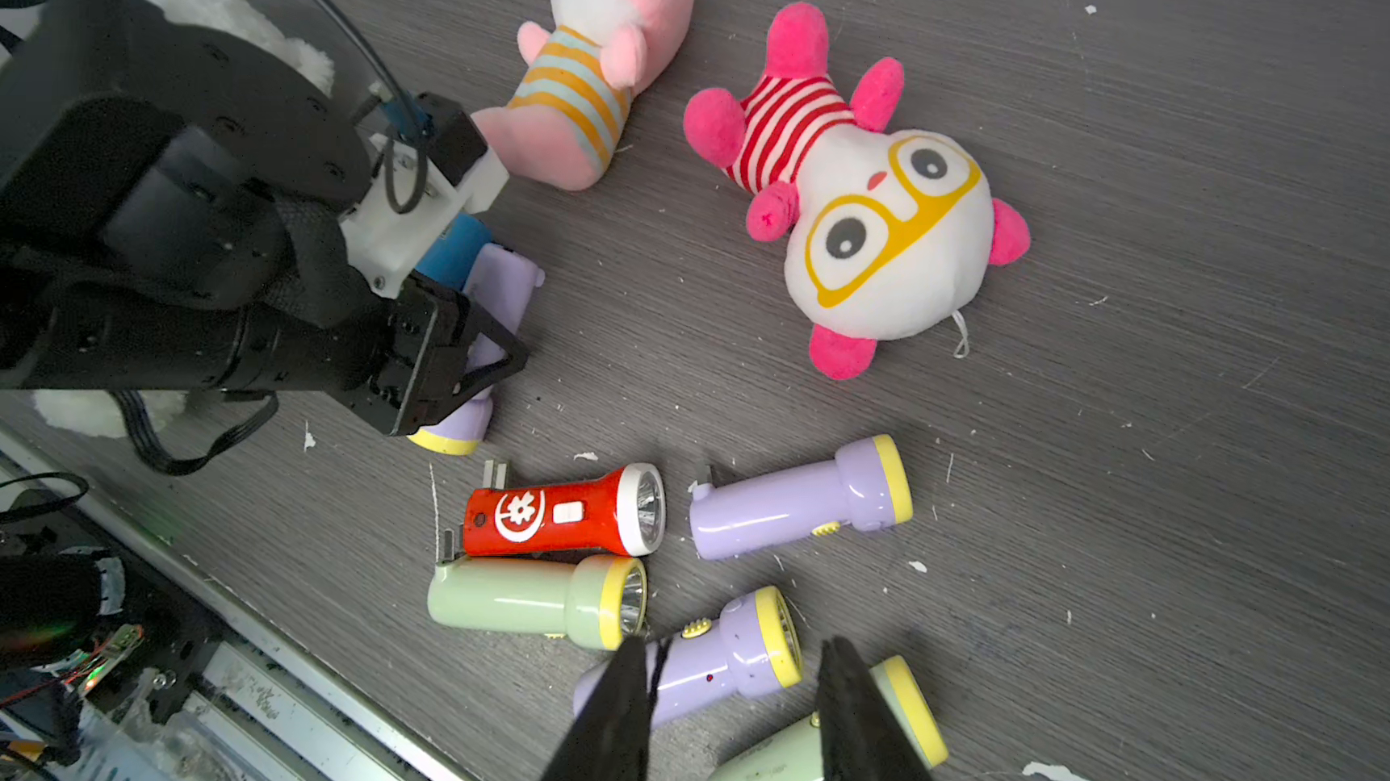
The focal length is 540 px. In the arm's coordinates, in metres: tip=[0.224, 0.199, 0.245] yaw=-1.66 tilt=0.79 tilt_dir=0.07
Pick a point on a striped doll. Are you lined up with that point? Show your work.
Striped doll: at (880, 201)
Going straight down, the gripper lands at: (812, 579)
Gap right in the image ≈ 0.045 m
Gap up in the image ≈ 0.175 m
Image right, in the arm's axes = (cos(yaw), sin(yaw)) = (cos(-1.66), sin(-1.66)) = (-0.089, -0.996)
Image up, in the arm's axes = (-sin(yaw), cos(yaw)) = (0.996, -0.089)
Move = gap right × image right + gap up × image up = 0.045 × (-0.089, -0.996) + 0.175 × (0.996, -0.089) = (0.170, -0.060) m
Target = tip + move = (0.224, 0.199) + (0.170, -0.060) = (0.394, 0.139) m
Distance to move = √(0.170² + (-0.060)²) = 0.180 m
Lined up (within 0.02 m)? 0.180 ≥ 0.02, so no
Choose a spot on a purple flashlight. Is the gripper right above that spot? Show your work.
Purple flashlight: at (804, 500)
Going straight down, the gripper lands at: (812, 579)
Gap right in the image ≈ -0.001 m
Gap up in the image ≈ 0.038 m
Image right, in the arm's axes = (cos(yaw), sin(yaw)) = (cos(-1.66), sin(-1.66)) = (-0.089, -0.996)
Image up, in the arm's axes = (-sin(yaw), cos(yaw)) = (0.996, -0.089)
Move = gap right × image right + gap up × image up = -0.001 × (-0.089, -0.996) + 0.038 × (0.996, -0.089) = (0.038, -0.002) m
Target = tip + move = (0.224, 0.199) + (0.038, -0.002) = (0.262, 0.197) m
Distance to move = √(0.038² + (-0.002)²) = 0.038 m
Lined up (within 0.02 m)? 0.038 ≥ 0.02, so no
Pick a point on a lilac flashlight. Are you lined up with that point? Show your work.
Lilac flashlight: at (503, 278)
Going straight down, the gripper lands at: (812, 579)
Gap right in the image ≈ -0.184 m
Gap up in the image ≈ 0.164 m
Image right, in the arm's axes = (cos(yaw), sin(yaw)) = (cos(-1.66), sin(-1.66)) = (-0.089, -0.996)
Image up, in the arm's axes = (-sin(yaw), cos(yaw)) = (0.996, -0.089)
Move = gap right × image right + gap up × image up = -0.184 × (-0.089, -0.996) + 0.164 × (0.996, -0.089) = (0.180, 0.169) m
Target = tip + move = (0.224, 0.199) + (0.180, 0.169) = (0.404, 0.368) m
Distance to move = √(0.180² + 0.169²) = 0.247 m
Lined up (within 0.02 m)? 0.247 ≥ 0.02, so no
